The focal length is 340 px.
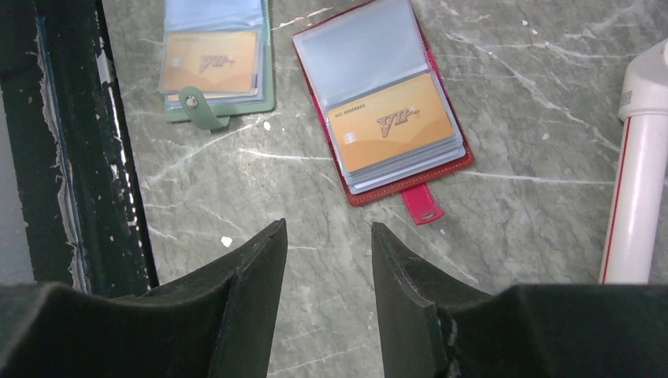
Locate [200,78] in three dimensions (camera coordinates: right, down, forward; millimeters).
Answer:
(-124, -97, 302)

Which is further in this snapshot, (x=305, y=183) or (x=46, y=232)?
(x=46, y=232)

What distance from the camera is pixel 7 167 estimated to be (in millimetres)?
336

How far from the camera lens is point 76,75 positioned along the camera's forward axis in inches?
13.15

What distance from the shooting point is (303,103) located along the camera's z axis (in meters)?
0.296

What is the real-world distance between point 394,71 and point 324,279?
17.8 cm

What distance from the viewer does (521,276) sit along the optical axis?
259mm

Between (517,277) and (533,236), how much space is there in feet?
0.111

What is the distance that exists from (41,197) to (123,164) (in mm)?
90

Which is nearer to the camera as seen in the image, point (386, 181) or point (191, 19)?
point (386, 181)

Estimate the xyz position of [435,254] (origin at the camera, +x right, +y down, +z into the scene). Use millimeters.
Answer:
(75, 53, 270)

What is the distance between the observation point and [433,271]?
9.0cm

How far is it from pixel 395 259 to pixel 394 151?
0.170 meters

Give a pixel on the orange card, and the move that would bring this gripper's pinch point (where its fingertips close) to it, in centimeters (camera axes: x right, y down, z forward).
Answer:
(390,123), offset (4.5, -6.8, 11.5)

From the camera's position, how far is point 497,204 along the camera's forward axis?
265 mm

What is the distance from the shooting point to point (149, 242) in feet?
1.019

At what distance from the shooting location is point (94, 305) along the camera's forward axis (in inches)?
1.52
